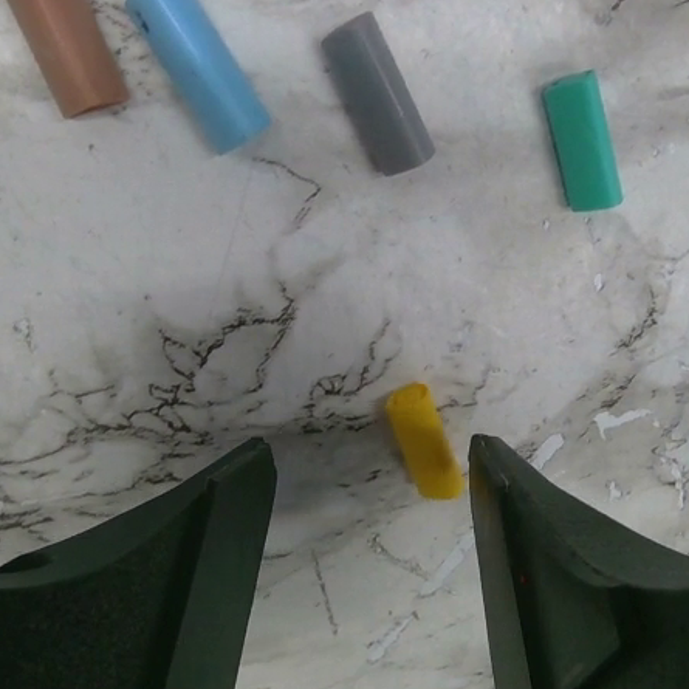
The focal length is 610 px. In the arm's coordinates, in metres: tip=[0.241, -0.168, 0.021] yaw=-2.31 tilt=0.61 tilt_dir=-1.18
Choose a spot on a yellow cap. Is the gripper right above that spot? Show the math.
Yellow cap: pixel (415, 420)
Going straight down, the gripper lands at: (359, 432)
Error right in the image ≈ 0.013 m
Error up in the image ≈ 0.004 m
Image right, in the arm's axes = (cos(yaw), sin(yaw)) = (cos(-2.31), sin(-2.31)) = (-0.674, -0.739)
Image up, in the arm's axes = (-sin(yaw), cos(yaw)) = (0.739, -0.674)
Move = error right * image right + error up * image up = 0.013 * (-0.674, -0.739) + 0.004 * (0.739, -0.674) = (-0.006, -0.012) m
Target = tip + move = (0.241, -0.168) + (-0.006, -0.012) = (0.235, -0.180) m
Length of the move = sqrt((-0.006)^2 + (-0.012)^2) = 0.013 m
Lined up (within 0.02 m)? 0.013 < 0.02, so yes
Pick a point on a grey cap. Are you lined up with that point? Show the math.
Grey cap: pixel (381, 109)
Going straight down, the gripper lands at: (359, 432)
Error right in the image ≈ 0.004 m
Error up in the image ≈ 0.077 m
Image right, in the arm's axes = (cos(yaw), sin(yaw)) = (cos(-2.31), sin(-2.31)) = (-0.674, -0.739)
Image up, in the arm's axes = (-sin(yaw), cos(yaw)) = (0.739, -0.674)
Move = error right * image right + error up * image up = 0.004 * (-0.674, -0.739) + 0.077 * (0.739, -0.674) = (0.054, -0.055) m
Target = tip + move = (0.241, -0.168) + (0.054, -0.055) = (0.295, -0.223) m
Length of the move = sqrt(0.054^2 + (-0.055)^2) = 0.077 m
Lined up (within 0.02 m)? 0.077 >= 0.02, so no
